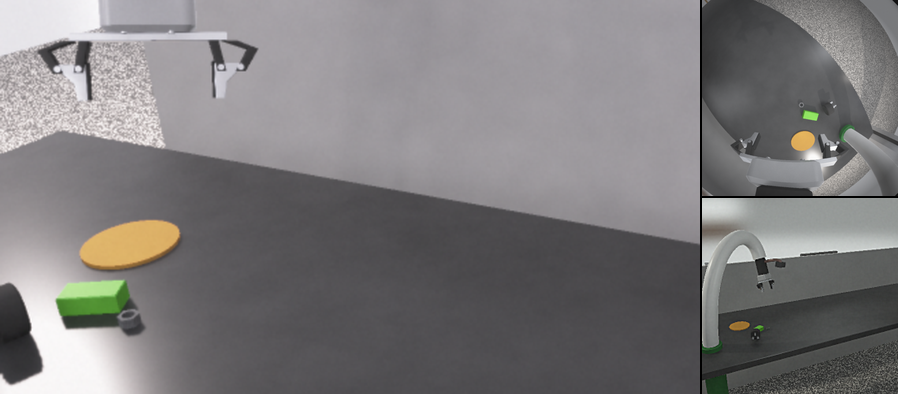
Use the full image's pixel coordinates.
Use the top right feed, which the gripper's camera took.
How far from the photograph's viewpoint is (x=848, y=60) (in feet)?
3.500

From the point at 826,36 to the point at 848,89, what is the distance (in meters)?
1.075

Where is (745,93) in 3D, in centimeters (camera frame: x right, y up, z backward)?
(-19.5, 1.8, -26.3)

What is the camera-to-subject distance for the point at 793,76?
0.952 feet

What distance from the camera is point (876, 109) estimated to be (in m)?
1.310

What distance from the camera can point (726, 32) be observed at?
20.9 cm

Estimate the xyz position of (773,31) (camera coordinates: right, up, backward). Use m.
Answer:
(-0.103, 0.265, -0.258)

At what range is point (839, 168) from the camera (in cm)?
39.3

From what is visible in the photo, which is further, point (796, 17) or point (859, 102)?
point (796, 17)

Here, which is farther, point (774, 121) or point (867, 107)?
point (867, 107)

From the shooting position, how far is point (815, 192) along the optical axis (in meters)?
1.302

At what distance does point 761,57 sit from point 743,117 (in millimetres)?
230

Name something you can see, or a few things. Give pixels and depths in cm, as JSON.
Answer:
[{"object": "charger", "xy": [829, 108], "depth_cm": 27.9}, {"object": "coaster", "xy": [803, 140], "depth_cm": 31.5}, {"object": "nut", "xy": [803, 104], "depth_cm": 29.7}, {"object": "block", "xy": [810, 115], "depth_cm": 29.5}]

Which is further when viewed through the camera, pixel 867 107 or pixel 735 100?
pixel 867 107

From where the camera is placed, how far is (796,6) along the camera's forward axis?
0.839 metres

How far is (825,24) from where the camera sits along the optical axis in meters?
0.955

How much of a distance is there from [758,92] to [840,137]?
39.5 centimetres

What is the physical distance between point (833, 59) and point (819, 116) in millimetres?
239
